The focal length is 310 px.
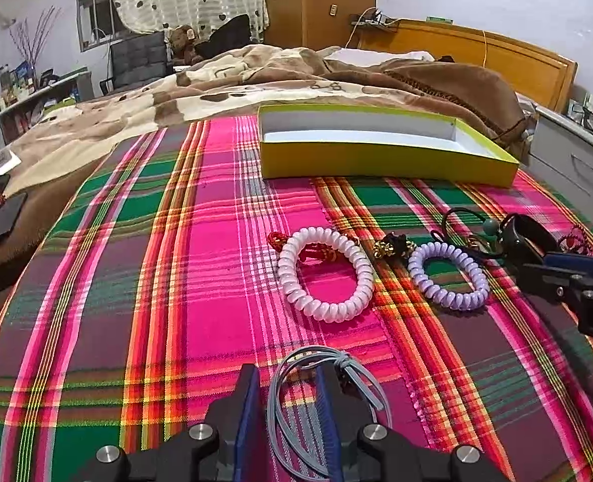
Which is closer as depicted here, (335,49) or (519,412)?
(519,412)

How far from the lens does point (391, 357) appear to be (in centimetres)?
13.0

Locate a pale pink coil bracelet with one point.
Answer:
[329, 315]

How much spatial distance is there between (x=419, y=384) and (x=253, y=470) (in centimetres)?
7.9

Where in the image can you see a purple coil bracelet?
(449,300)

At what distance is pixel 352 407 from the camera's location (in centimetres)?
8.5

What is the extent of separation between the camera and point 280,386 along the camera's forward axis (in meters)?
0.118

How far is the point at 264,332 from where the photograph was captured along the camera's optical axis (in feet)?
0.462

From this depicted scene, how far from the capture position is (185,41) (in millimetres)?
1939

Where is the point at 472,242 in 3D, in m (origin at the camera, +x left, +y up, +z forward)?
(-0.131, 0.003, 0.204)

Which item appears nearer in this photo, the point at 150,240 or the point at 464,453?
the point at 464,453

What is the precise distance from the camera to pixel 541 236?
18.7 cm

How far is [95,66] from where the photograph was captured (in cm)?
182.5

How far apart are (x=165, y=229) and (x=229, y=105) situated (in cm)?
62.2

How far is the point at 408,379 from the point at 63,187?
590 millimetres

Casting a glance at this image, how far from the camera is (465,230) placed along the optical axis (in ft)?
0.706

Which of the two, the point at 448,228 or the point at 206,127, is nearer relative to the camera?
the point at 448,228

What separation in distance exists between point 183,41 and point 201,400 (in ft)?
8.549

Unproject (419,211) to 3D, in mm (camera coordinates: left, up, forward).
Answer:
(-97, 26, 232)
